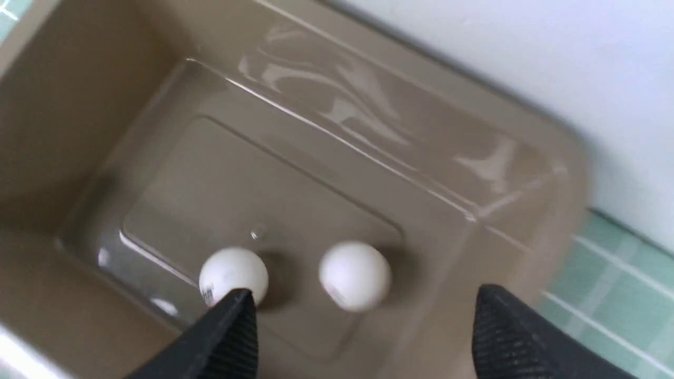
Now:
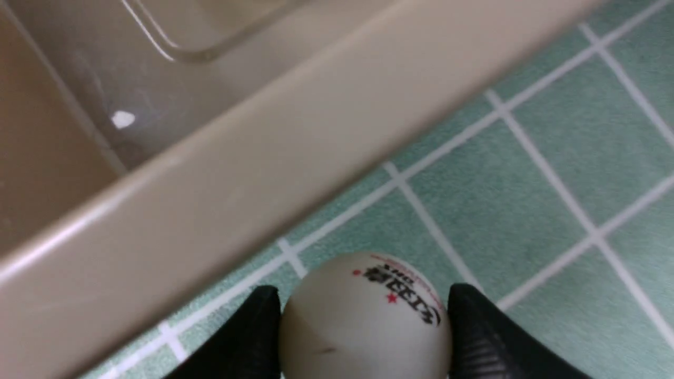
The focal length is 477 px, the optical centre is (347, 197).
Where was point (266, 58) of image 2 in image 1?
[380, 359]
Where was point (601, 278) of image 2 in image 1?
out of view
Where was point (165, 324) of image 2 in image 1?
out of view
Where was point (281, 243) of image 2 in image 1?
out of view
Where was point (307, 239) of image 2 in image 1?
out of view
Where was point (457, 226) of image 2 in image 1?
out of view
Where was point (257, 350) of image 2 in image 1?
on the gripper
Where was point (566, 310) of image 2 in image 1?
out of view
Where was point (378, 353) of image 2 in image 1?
out of view
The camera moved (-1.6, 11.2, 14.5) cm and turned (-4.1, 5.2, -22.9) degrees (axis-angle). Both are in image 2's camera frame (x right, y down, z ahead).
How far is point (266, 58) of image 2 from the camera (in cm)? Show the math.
In image 1: (380, 359)
Lens distortion: small
Without the rotation = (380, 359) rotated by (4.1, -5.2, 22.9) degrees = (280, 315)
Disparity in y = 315 - 58 = 257 px
Pixels from centre = 315 - 197 = 118 px
Depth = (focal length × move down - pixels from centre × move ahead) / disparity = (477 × 11.2 - 118 × 14.5) / 257 = (5342.4 - 1711) / 257 = 3631.4 / 257 = 14.1 cm
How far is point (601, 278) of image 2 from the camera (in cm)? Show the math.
In image 1: out of view, so can't triangulate
Depth by eye ≈ 14.3 cm
